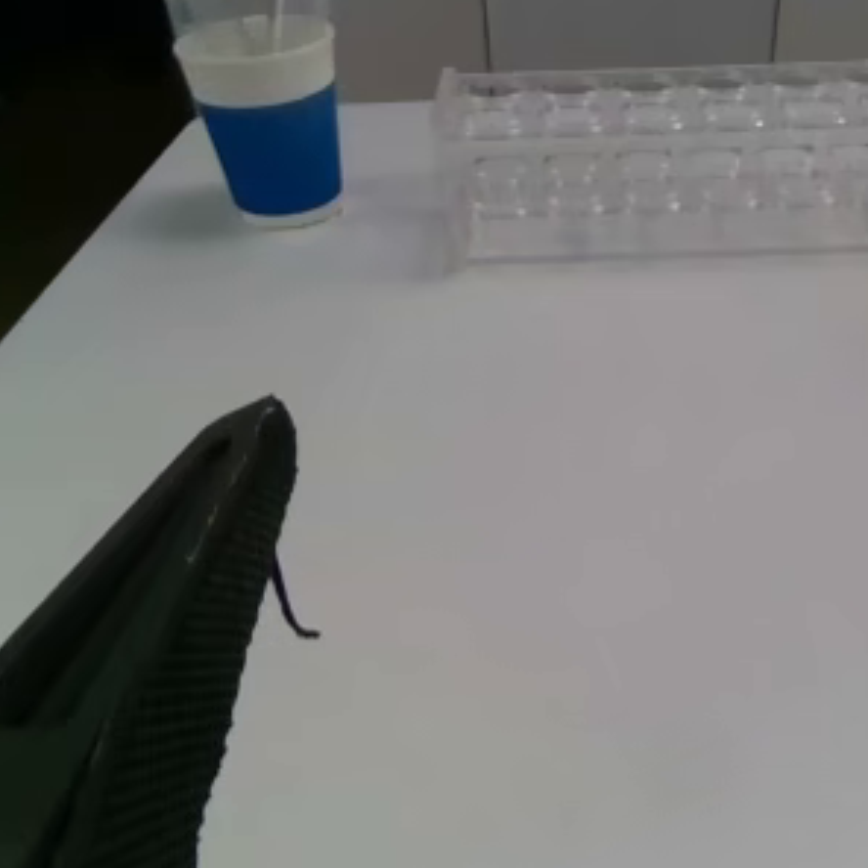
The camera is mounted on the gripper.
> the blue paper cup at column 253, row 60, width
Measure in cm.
6.5
